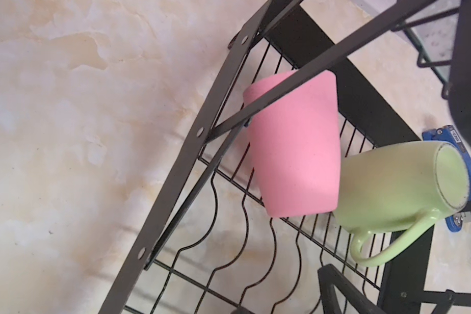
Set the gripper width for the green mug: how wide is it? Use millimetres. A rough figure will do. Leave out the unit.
83
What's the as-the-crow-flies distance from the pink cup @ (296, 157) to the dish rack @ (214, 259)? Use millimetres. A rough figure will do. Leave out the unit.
115
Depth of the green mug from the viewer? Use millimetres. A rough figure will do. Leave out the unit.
302
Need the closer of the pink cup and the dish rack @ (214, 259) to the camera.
pink cup
